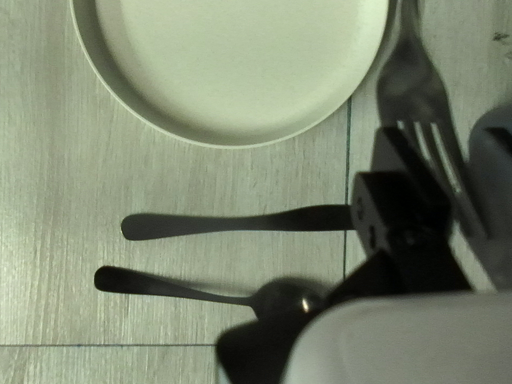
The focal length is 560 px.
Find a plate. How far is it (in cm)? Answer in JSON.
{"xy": [229, 13], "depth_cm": 45.8}
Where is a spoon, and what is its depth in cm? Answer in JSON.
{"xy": [281, 297], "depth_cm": 46.2}
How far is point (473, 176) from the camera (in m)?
0.16
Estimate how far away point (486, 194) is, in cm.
14.8
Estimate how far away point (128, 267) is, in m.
0.46
